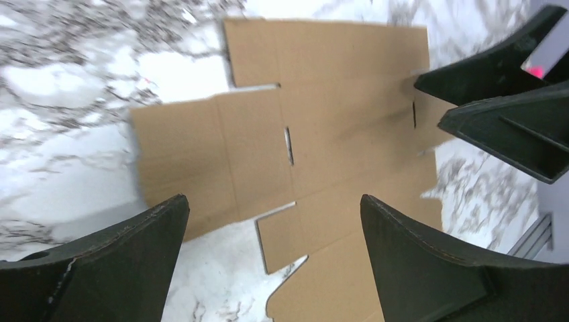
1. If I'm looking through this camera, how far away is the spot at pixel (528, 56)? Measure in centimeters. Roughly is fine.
approx. 25 centimeters
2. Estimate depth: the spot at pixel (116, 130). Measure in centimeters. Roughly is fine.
approx. 16 centimeters
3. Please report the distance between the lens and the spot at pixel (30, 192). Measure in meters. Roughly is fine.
approx. 0.14 meters
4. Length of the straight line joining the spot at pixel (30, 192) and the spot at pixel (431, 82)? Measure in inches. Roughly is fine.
approx. 12 inches
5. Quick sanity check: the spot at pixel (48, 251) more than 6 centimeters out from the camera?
yep
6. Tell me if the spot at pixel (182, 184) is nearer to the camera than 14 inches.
yep
